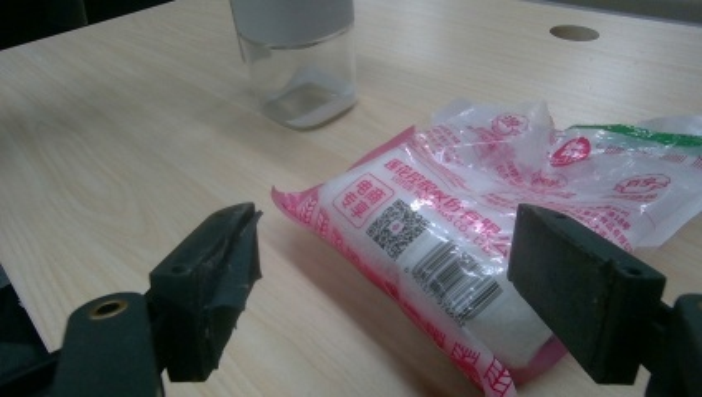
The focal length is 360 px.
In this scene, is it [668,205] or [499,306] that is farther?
[668,205]

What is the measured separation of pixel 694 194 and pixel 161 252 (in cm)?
26.4

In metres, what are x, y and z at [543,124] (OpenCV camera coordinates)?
(0.111, -0.043, 0.207)

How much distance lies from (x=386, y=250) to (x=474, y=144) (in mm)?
91

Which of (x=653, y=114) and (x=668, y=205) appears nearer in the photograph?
(x=668, y=205)

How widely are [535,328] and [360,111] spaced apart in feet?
0.729

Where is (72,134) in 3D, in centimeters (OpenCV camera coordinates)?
(-23.8, -5.5, 30.6)

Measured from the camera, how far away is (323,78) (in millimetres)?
267

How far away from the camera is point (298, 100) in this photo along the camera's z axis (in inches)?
10.61

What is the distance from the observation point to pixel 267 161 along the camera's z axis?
0.856 feet

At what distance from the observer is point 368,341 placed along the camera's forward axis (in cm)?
16.2

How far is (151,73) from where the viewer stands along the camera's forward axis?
383 millimetres

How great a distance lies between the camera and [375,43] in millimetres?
407

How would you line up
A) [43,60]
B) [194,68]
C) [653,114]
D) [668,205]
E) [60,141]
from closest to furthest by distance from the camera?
1. [668,205]
2. [653,114]
3. [60,141]
4. [194,68]
5. [43,60]

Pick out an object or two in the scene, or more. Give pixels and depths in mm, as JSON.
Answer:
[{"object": "bag", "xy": [464, 248], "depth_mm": 136}]

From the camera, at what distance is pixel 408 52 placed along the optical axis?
385 mm

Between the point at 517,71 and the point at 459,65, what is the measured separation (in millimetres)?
54

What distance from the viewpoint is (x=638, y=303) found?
2.51 inches
